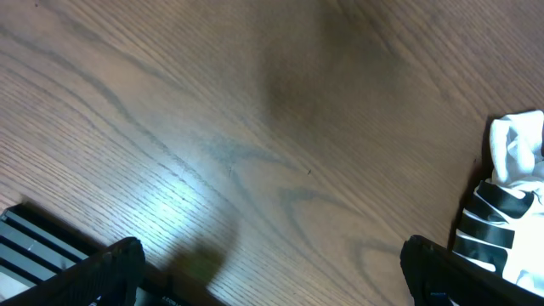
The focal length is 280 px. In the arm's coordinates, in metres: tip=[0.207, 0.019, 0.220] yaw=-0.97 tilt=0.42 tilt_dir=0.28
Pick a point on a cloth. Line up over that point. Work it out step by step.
Cloth: at (499, 241)
Where the gripper would land: (245, 170)
Gap right in the image ≈ 0.313 m
Gap up in the image ≈ -0.087 m
Image right, in the arm's axes = (cos(yaw), sin(yaw)) = (cos(-0.97), sin(-0.97)) = (0.565, -0.825)
Image up, in the arm's axes = (-sin(yaw), cos(yaw)) = (0.825, 0.565)
Move = gap right * image right + gap up * image up = 0.313 * (0.565, -0.825) + (-0.087) * (0.825, 0.565) = (0.105, -0.307) m
Goal = tip + move = (0.207, 0.019) + (0.105, -0.307) = (0.312, -0.288) m
Distance to move = sqrt(0.105^2 + (-0.307)^2) = 0.324 m
Lined up before moving (within 0.02 m)? 0.324 >= 0.02, so no
